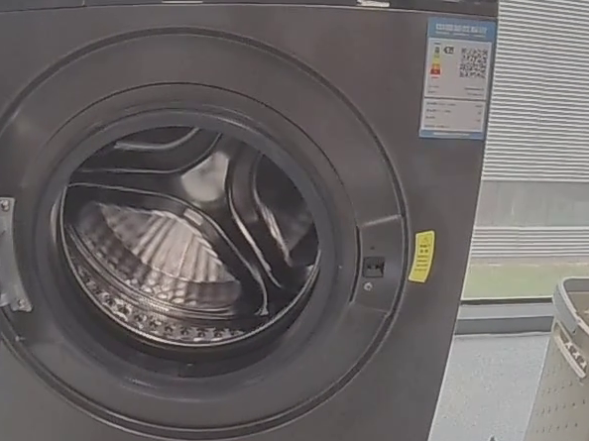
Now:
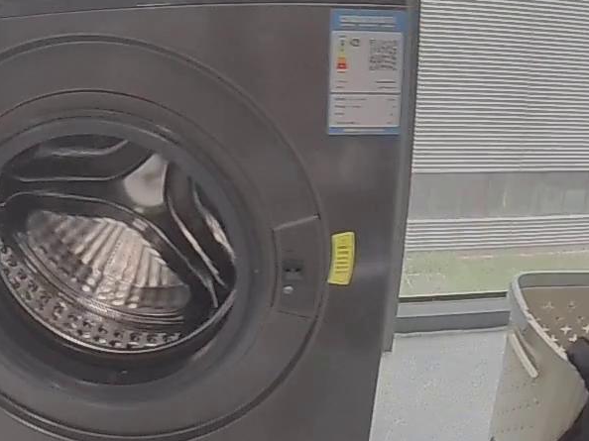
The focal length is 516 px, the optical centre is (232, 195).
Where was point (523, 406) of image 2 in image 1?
[567, 405]
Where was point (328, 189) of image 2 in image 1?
[413, 190]
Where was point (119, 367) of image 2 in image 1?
[184, 360]
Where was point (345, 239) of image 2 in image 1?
[426, 238]
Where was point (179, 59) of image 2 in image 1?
[281, 57]
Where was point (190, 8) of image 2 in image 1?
[295, 7]
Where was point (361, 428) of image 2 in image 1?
[421, 423]
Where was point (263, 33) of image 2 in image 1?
[363, 36]
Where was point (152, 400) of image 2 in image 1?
[222, 394]
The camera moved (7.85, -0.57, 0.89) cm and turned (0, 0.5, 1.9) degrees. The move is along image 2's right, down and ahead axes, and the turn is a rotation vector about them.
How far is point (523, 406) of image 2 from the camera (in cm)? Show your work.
In image 1: (567, 405)
Lens distortion: too large to triangulate
Estimated depth ≈ 60.0 cm
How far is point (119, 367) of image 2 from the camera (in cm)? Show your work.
In image 1: (184, 360)
Lens distortion: too large to triangulate
Estimated depth ≈ 57.3 cm
